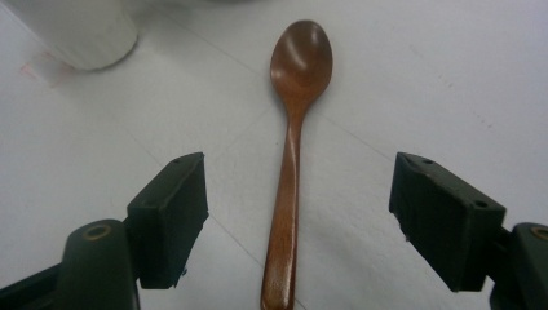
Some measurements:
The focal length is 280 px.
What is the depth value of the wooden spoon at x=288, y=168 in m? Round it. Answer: 0.16 m.
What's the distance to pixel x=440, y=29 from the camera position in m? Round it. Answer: Around 0.21 m.
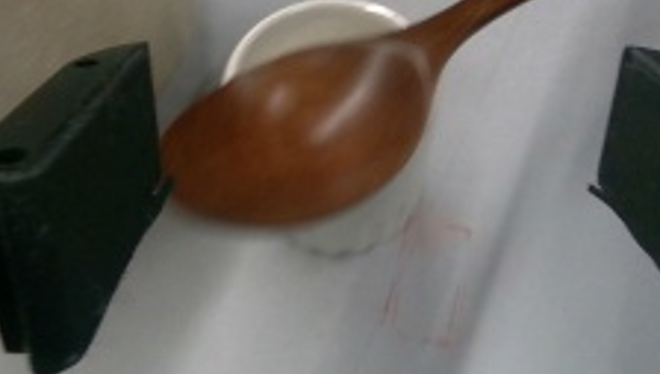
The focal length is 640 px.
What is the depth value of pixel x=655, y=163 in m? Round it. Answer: 0.09 m.
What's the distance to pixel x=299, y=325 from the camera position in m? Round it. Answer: Around 0.23 m.
